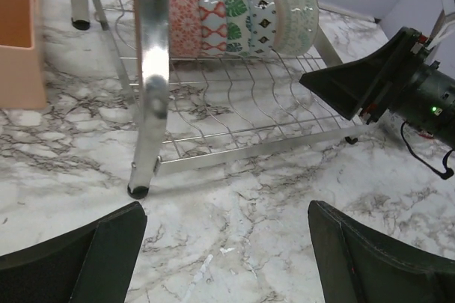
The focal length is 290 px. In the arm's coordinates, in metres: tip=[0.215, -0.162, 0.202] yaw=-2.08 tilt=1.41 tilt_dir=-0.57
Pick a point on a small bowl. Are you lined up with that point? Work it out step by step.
Small bowl: pixel (212, 9)
Spot straight below the gripper: (162, 275)
Error right in the image ≈ 0.000 m
Error up in the image ≈ 0.273 m
Image right, in the arm's axes = (cos(yaw), sin(yaw)) = (cos(-2.08), sin(-2.08)) = (-0.487, -0.873)
Image up, in the arm's axes = (-sin(yaw), cos(yaw)) = (0.873, -0.487)
Move = error right × image right + error up × image up = 0.000 × (-0.487, -0.873) + 0.273 × (0.873, -0.487) = (0.238, -0.133) m
Goal = tip + move = (0.215, -0.162) + (0.238, -0.133) = (0.453, -0.295) m
Length of the move = √(0.238² + (-0.133)²) = 0.273 m
Lined up (within 0.02 m)? 0.273 ≥ 0.02, so no
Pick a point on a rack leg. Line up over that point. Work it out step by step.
Rack leg: pixel (78, 4)
Spot straight below the gripper: (162, 275)
Error right in the image ≈ -0.157 m
Error up in the image ≈ 0.321 m
Image right, in the arm's axes = (cos(yaw), sin(yaw)) = (cos(-2.08), sin(-2.08)) = (-0.487, -0.873)
Image up, in the arm's axes = (-sin(yaw), cos(yaw)) = (0.873, -0.487)
Move = error right × image right + error up × image up = -0.157 × (-0.487, -0.873) + 0.321 × (0.873, -0.487) = (0.357, -0.019) m
Goal = tip + move = (0.215, -0.162) + (0.357, -0.019) = (0.572, -0.181) m
Length of the move = √(0.357² + (-0.019)²) = 0.358 m
Lined up before moving (within 0.02 m)? 0.358 ≥ 0.02, so no
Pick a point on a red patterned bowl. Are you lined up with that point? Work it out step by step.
Red patterned bowl: pixel (185, 20)
Spot straight below the gripper: (162, 275)
Error right in the image ≈ -0.026 m (measured in the arm's xy plane; from this camera angle, the point appears right of the landing spot)
Error up in the image ≈ 0.250 m
Image right, in the arm's axes = (cos(yaw), sin(yaw)) = (cos(-2.08), sin(-2.08)) = (-0.487, -0.873)
Image up, in the arm's axes = (-sin(yaw), cos(yaw)) = (0.873, -0.487)
Move = error right × image right + error up × image up = -0.026 × (-0.487, -0.873) + 0.250 × (0.873, -0.487) = (0.231, -0.099) m
Goal = tip + move = (0.215, -0.162) + (0.231, -0.099) = (0.446, -0.261) m
Length of the move = √(0.231² + (-0.099)²) = 0.251 m
Lined up (within 0.02 m)? 0.251 ≥ 0.02, so no
